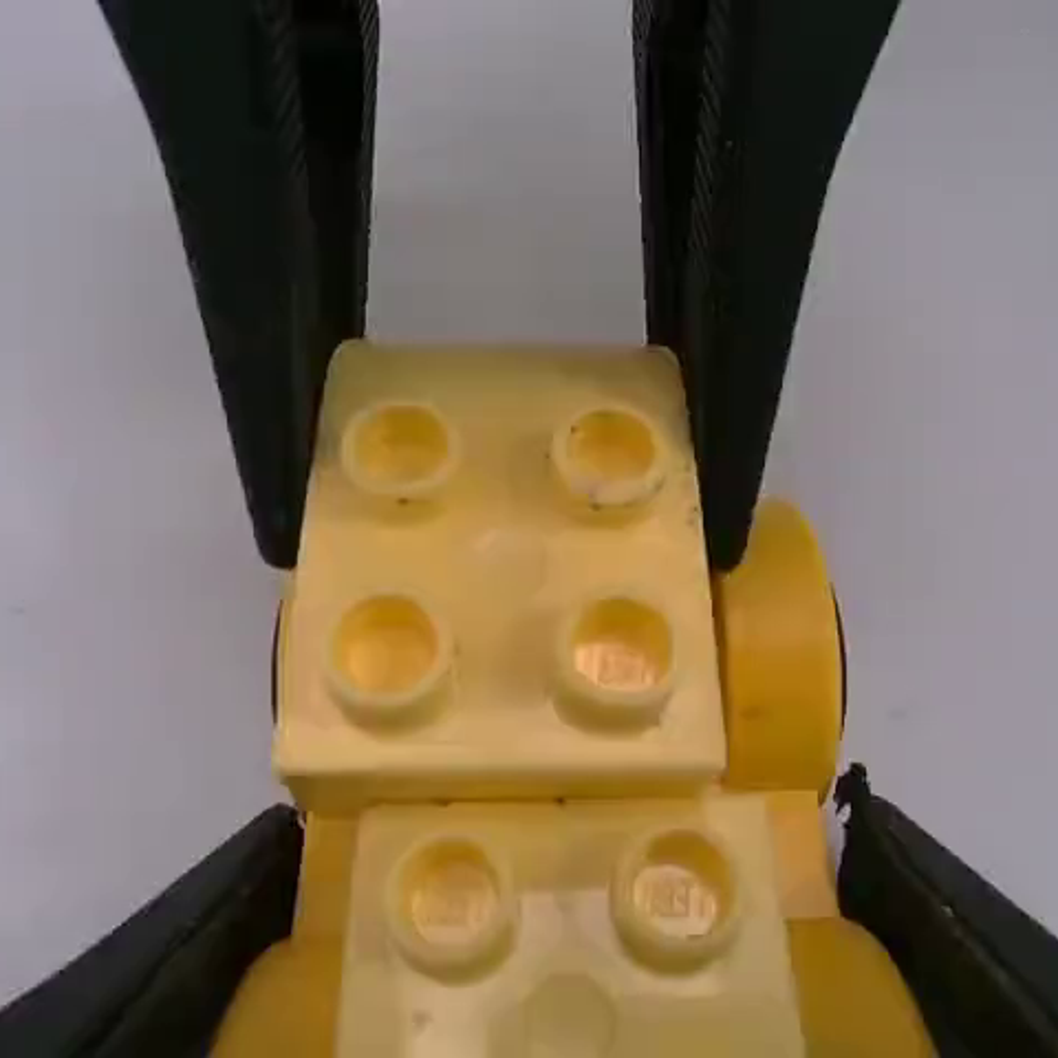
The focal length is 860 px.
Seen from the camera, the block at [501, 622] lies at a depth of 6.5 cm.
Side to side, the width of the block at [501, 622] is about 3.2 cm.
